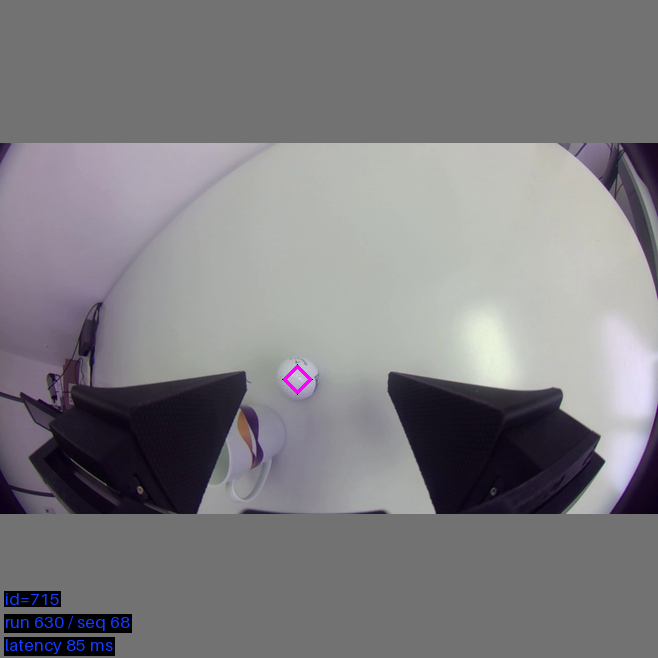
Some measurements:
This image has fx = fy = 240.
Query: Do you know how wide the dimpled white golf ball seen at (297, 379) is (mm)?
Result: 41
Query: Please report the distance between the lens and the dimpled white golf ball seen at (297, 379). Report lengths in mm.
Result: 216
